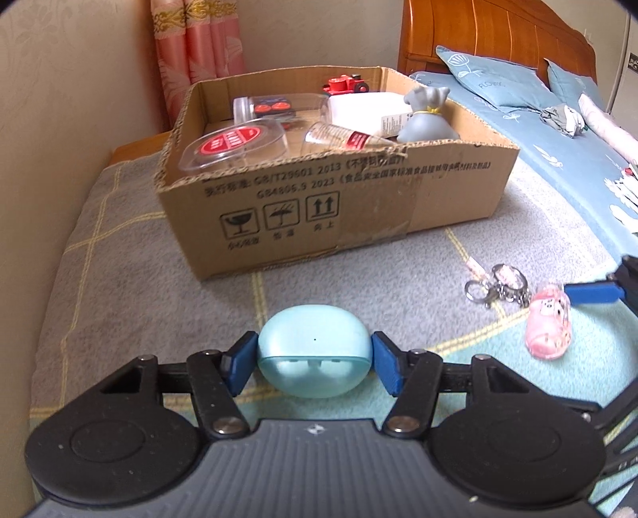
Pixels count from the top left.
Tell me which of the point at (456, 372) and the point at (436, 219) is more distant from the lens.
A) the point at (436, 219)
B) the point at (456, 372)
A
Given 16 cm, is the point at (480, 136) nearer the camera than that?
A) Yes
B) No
B
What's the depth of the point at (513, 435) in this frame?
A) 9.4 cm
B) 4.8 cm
B
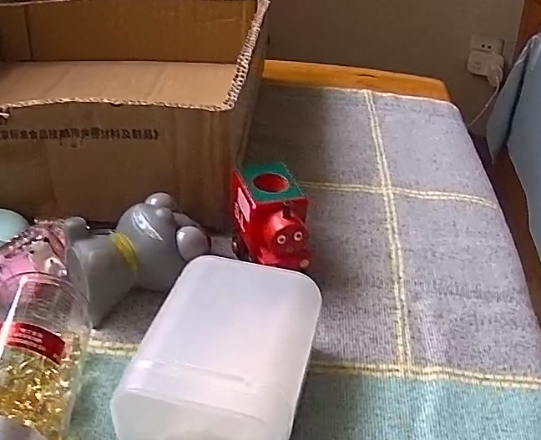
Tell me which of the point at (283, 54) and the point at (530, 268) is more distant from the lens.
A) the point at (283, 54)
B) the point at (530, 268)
A
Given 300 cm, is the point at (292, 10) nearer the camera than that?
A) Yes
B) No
A
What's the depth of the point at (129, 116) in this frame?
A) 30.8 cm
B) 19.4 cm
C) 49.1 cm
A
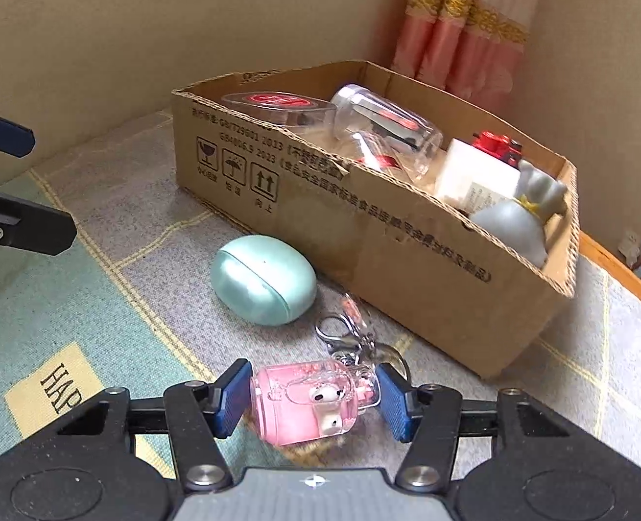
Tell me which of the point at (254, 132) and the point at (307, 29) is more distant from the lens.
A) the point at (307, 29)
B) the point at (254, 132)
A
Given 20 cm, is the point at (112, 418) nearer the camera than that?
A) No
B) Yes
B
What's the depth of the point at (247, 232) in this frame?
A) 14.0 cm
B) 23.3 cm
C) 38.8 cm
B
